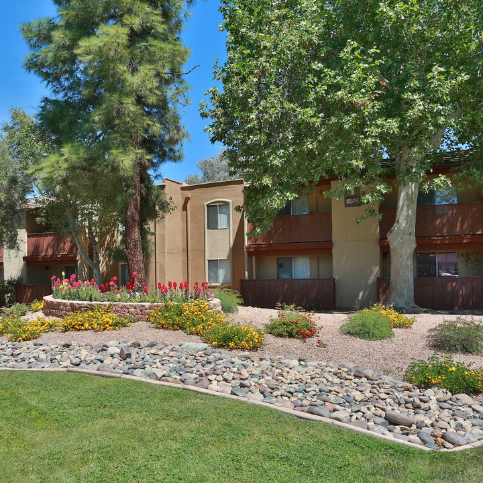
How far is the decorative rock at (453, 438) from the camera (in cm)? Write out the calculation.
Endpoints: (443, 432), (467, 444)
Actual span: about 33.8 cm
Apparent span = sqrt((467 - 443)^2 + (444 - 432)^2) = 27 px
Focal length: about 420 px
Depth = focal length * actual span / apparent span = 420 * 33.8 / 27 = 525.8 cm
